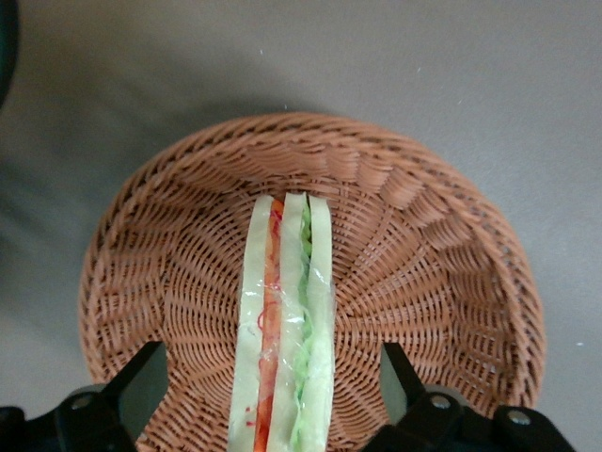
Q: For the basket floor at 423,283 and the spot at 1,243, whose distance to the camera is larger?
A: the spot at 1,243
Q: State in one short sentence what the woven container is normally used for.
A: It is normally used for holding or serving items such as bread, fruit or snacks.
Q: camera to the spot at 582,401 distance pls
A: around 27.0 cm
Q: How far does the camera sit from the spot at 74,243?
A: around 29.2 cm
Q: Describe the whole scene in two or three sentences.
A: A round, brown woven basket sits on a plain grey surface, with a sandwich in clear wrapping lying inside it. The sandwich has white bread with layers of red-orange and green filling. Two dark gripper jaws reach in from the bottom corners of the view.
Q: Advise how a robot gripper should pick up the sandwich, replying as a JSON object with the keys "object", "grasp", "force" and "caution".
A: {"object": "wrapped sandwich", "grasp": "close the jaws on its left and right sides, across its narrow width", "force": "gentle", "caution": "avoid squashing the soft bread or tearing the clear wrapping"}
